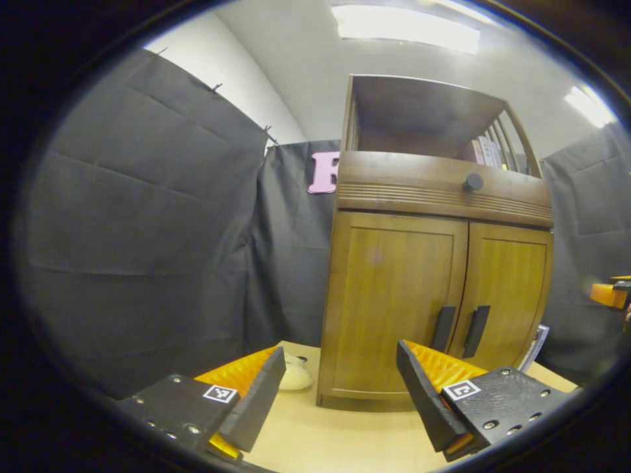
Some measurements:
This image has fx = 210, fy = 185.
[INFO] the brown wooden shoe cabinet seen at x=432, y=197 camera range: 13 inches
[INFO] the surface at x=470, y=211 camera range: 12 inches
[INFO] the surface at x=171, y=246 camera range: 27 inches
